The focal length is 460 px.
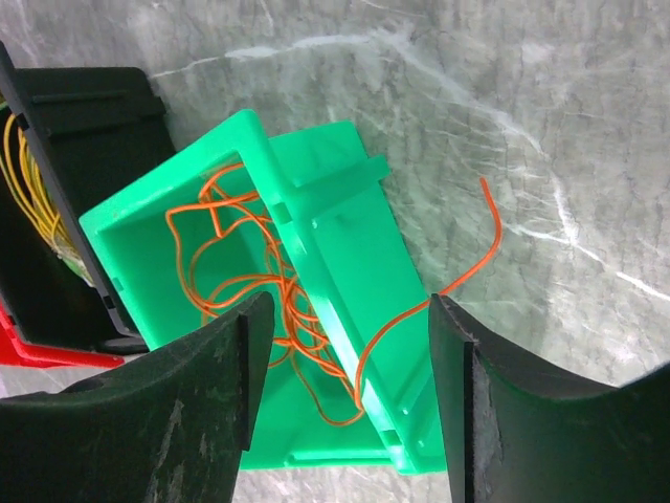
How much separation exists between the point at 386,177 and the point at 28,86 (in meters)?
0.166

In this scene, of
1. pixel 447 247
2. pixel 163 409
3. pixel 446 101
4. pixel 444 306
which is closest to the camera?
pixel 163 409

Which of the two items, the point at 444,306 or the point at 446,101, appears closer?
the point at 444,306

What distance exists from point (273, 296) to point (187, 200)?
0.269 ft

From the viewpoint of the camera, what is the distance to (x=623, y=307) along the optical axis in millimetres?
181

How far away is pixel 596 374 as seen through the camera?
197 mm

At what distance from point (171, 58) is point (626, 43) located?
223 mm

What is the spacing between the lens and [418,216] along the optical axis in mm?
214

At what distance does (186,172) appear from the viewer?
167 millimetres

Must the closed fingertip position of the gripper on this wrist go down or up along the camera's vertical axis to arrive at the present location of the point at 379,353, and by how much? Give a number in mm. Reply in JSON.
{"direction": "down", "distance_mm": 20}

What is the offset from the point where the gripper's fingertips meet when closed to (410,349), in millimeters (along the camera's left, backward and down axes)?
(-26, -38, 23)

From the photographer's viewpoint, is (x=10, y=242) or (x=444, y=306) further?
(x=10, y=242)

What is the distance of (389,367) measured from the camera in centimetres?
17.1

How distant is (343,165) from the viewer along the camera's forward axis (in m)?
0.193

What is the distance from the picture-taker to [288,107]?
230mm

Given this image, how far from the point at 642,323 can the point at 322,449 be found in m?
0.166

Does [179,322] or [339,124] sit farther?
[179,322]

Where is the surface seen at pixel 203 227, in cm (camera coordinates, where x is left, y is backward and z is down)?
(7.1, -25.1, -1.3)

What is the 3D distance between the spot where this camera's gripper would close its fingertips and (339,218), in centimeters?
3.8

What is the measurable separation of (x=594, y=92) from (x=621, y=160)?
0.028 metres

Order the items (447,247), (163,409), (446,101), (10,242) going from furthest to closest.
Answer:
(10,242) → (447,247) → (446,101) → (163,409)

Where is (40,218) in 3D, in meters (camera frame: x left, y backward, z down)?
(0.187, -0.301, -0.021)

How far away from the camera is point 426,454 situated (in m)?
0.168

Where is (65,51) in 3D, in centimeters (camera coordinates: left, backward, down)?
(17.2, -30.1, -12.8)

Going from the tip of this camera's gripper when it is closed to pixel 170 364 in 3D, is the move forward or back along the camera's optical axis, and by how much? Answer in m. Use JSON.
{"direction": "back", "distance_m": 0.057}

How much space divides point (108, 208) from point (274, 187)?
0.093 m

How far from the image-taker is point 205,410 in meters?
0.091
